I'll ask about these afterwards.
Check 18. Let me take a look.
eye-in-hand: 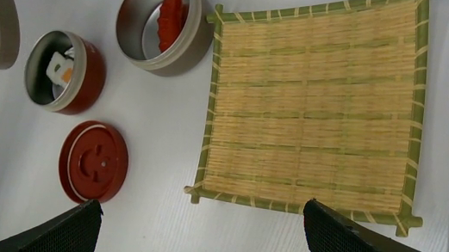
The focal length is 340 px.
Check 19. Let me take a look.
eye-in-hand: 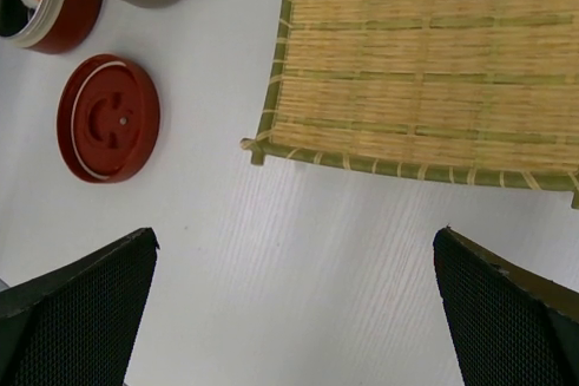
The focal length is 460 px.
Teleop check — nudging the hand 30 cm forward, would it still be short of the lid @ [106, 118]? No
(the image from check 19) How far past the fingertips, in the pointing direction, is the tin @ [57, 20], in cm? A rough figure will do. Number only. 29
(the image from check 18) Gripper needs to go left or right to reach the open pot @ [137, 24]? left
